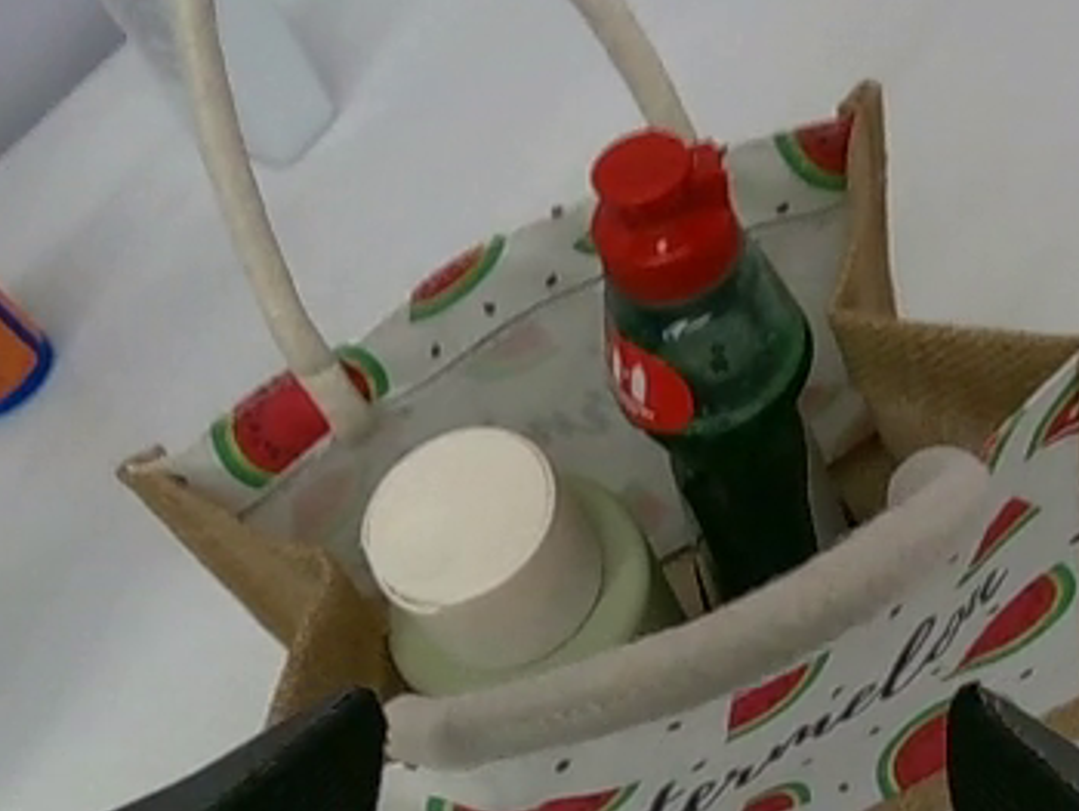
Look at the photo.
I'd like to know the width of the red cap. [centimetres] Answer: ~3.0 cm.
